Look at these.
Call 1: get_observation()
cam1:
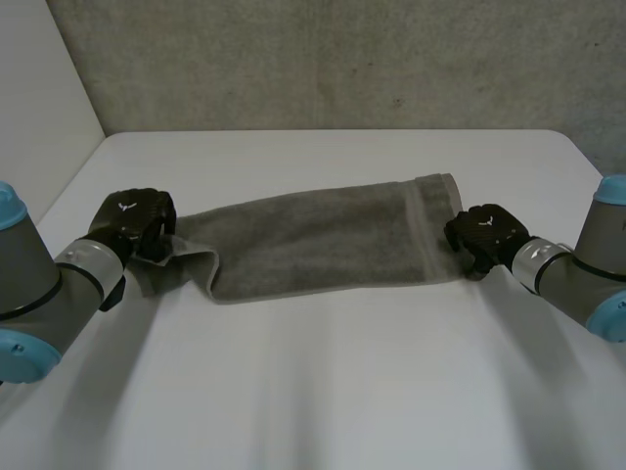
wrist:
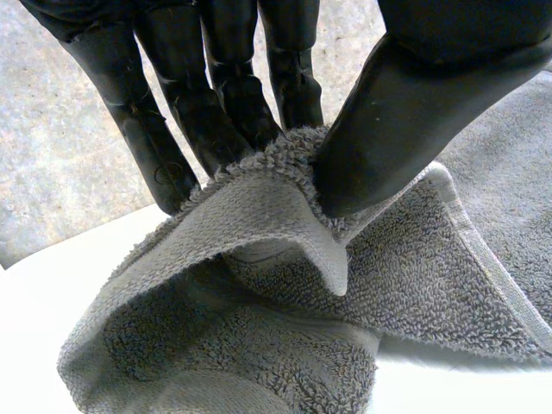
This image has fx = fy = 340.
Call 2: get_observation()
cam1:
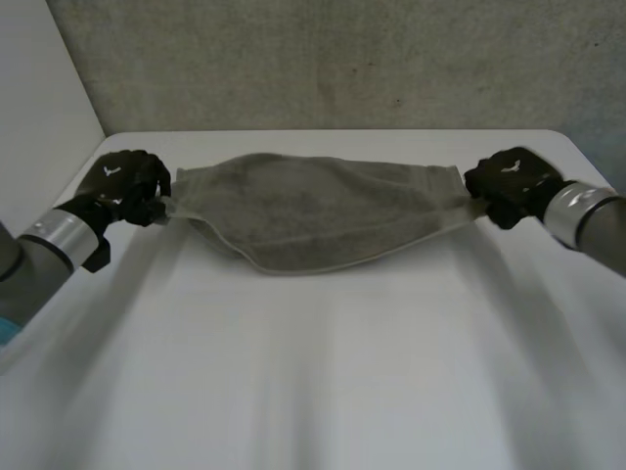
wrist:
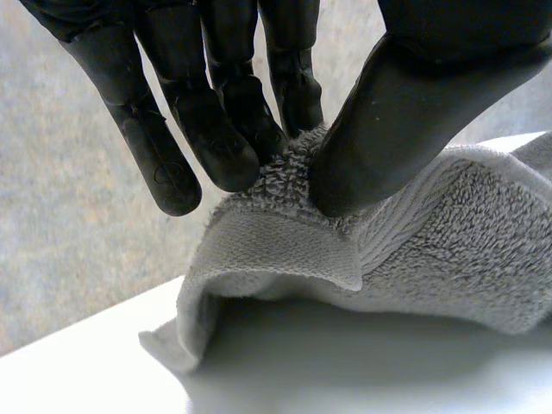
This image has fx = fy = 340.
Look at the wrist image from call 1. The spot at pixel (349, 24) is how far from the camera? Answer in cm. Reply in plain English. 65.5cm or so.
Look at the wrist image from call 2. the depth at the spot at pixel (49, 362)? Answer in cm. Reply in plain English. Close to 40.9cm.
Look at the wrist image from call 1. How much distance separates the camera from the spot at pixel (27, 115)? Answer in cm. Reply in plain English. The depth is 51.8cm.
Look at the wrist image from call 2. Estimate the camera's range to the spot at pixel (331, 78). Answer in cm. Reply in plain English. About 70.1cm.
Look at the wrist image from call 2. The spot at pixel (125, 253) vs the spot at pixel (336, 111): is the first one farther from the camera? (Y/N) N.
